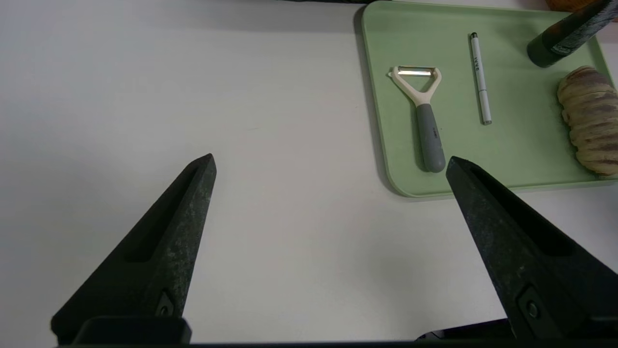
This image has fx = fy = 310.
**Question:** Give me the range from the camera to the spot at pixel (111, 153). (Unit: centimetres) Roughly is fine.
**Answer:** 31 centimetres

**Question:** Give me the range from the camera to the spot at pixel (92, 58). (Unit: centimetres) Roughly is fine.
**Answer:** 34 centimetres

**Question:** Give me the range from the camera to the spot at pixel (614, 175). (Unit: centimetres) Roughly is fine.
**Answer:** 42 centimetres

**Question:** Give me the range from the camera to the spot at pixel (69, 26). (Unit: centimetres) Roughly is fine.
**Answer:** 34 centimetres

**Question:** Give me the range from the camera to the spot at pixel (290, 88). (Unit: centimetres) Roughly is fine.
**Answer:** 37 centimetres

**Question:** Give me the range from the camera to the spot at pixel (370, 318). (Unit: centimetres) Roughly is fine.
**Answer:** 32 centimetres

